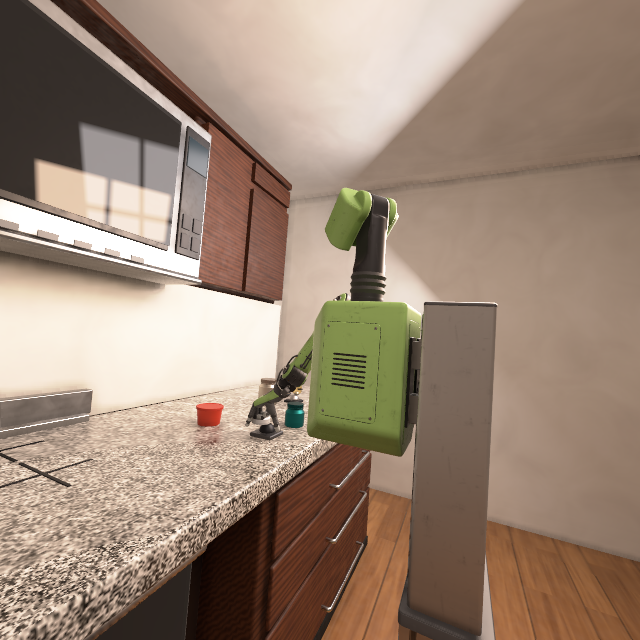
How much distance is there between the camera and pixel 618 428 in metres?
2.129

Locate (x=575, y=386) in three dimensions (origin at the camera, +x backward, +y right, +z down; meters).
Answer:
(-2.241, 1.818, 0.473)

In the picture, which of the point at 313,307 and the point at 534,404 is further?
the point at 313,307

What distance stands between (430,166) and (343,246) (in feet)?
7.699

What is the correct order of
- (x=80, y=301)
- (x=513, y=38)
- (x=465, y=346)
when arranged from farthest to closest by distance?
(x=513, y=38), (x=80, y=301), (x=465, y=346)

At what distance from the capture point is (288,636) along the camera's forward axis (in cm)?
107.1

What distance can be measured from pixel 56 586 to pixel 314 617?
121.8cm

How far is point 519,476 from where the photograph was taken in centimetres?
233.7

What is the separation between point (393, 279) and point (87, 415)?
93.33 inches

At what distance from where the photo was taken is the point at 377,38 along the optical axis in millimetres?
1481

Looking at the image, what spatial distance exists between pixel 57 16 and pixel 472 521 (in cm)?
155.0

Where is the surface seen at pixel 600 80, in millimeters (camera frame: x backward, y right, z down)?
(-1620, 1442, -1231)

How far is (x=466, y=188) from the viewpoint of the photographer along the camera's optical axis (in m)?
2.639

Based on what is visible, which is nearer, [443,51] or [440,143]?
[443,51]

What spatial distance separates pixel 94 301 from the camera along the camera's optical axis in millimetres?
1234

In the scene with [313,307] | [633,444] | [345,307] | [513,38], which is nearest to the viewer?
[345,307]

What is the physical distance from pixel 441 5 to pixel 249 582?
7.364ft

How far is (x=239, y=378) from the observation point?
2.062 metres

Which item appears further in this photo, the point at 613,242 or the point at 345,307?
the point at 613,242

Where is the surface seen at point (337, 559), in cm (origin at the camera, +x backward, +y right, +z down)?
(-149.2, 8.3, 113.4)

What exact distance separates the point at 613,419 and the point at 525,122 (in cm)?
204.4

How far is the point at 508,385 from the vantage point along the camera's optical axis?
94.86 inches

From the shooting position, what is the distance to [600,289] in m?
2.224
